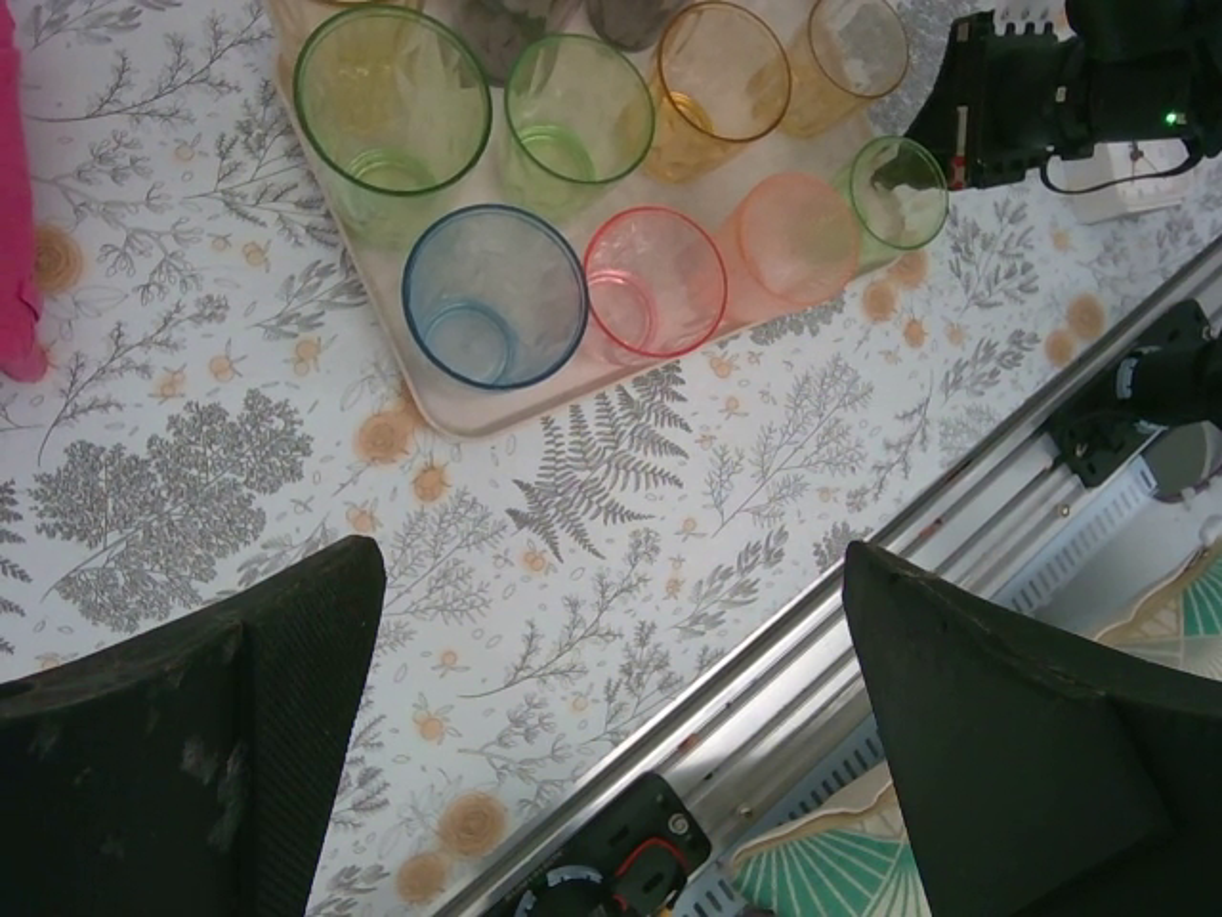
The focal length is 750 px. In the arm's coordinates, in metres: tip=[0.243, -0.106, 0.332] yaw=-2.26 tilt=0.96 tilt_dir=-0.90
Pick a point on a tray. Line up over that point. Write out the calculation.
Tray: at (461, 411)
Where the gripper would land: (467, 523)
Error right in the image ≈ -0.005 m
Error up in the image ≈ 0.069 m
Image right, in the arm's axes = (cos(yaw), sin(yaw)) = (cos(-2.26), sin(-2.26)) = (-0.636, -0.772)
Image up, in the arm's axes = (-sin(yaw), cos(yaw)) = (0.772, -0.636)
Move = error right × image right + error up × image up = -0.005 × (-0.636, -0.772) + 0.069 × (0.772, -0.636) = (0.056, -0.040) m
New position = tip + move = (0.243, -0.106) + (0.056, -0.040) = (0.299, -0.146) m
Length of the move = √(0.056² + (-0.040)²) = 0.069 m
Lined up to begin with (within 0.02 m)? 0.069 ≥ 0.02, so no
